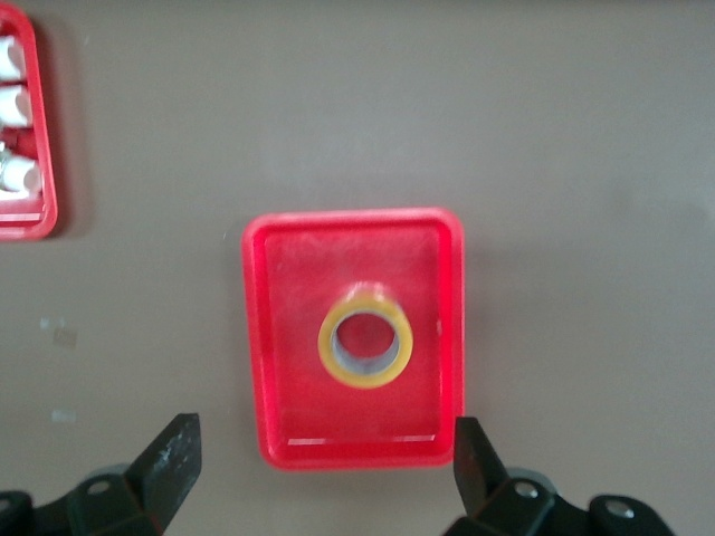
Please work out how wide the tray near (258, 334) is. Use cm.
I'd say 26.8 centimetres.

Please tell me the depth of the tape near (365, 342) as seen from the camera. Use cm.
56.4 centimetres, roughly.

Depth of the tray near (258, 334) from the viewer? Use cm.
Roughly 53.8 centimetres.

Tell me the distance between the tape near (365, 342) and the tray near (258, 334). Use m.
About 0.137 metres.

